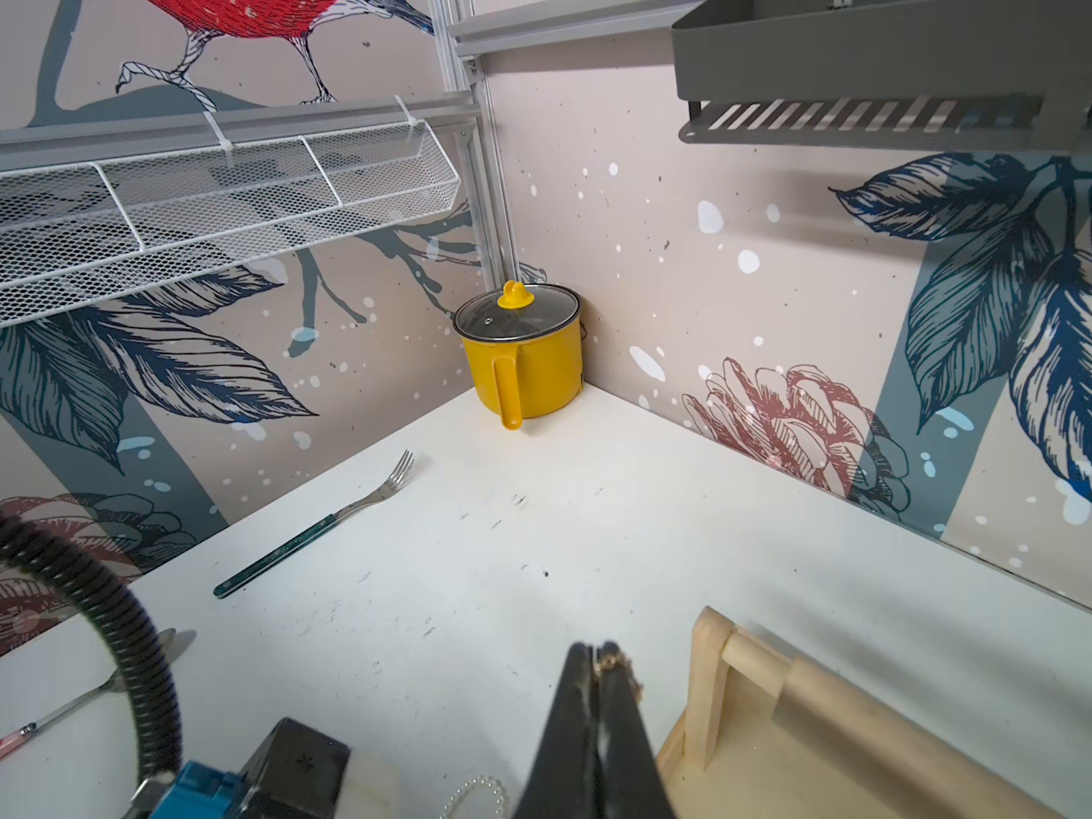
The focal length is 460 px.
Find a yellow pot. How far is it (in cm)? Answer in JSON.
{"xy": [517, 325], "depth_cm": 57.2}
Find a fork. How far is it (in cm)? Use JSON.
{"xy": [399, 476], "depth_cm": 55.0}
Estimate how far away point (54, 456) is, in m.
0.446
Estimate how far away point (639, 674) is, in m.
0.361
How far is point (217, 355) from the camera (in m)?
0.518
